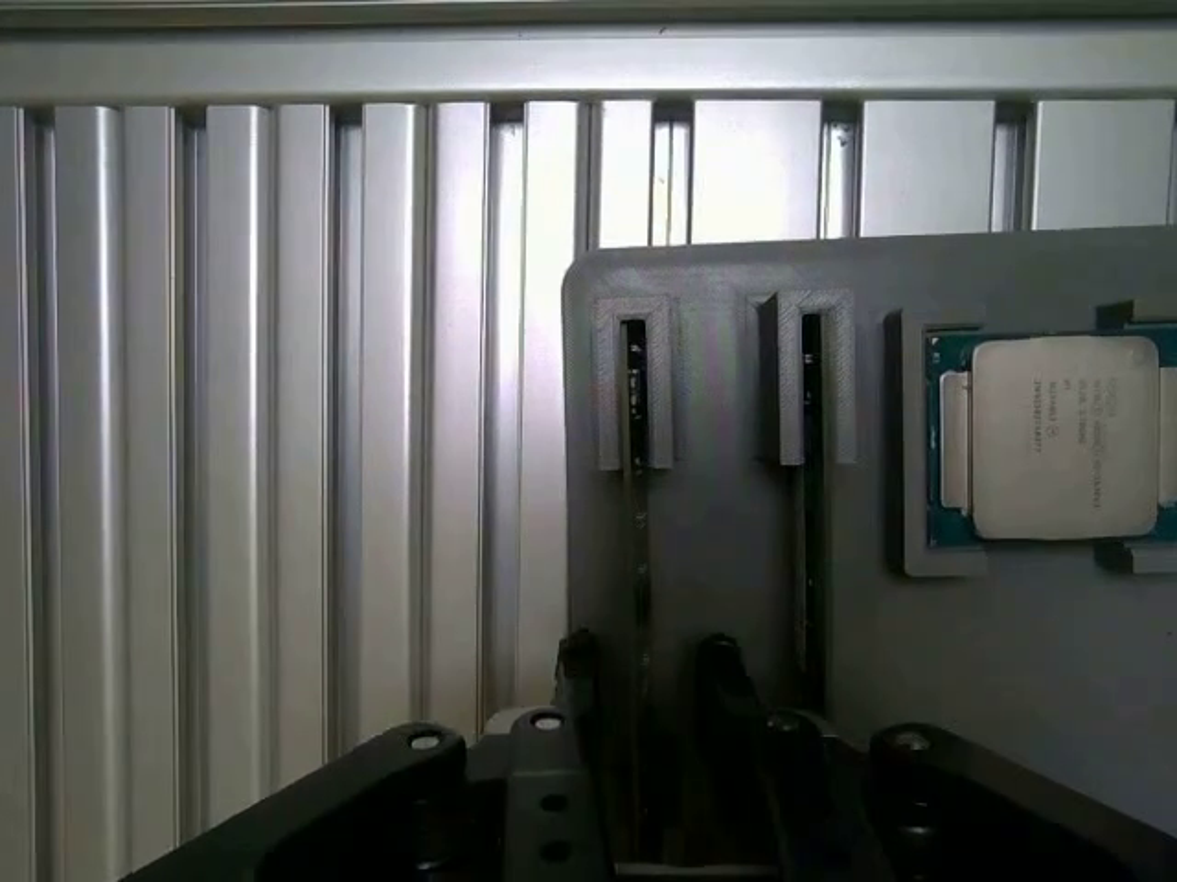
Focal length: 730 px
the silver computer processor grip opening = 3.7cm
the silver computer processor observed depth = 14.7cm
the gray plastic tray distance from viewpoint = 16.3cm
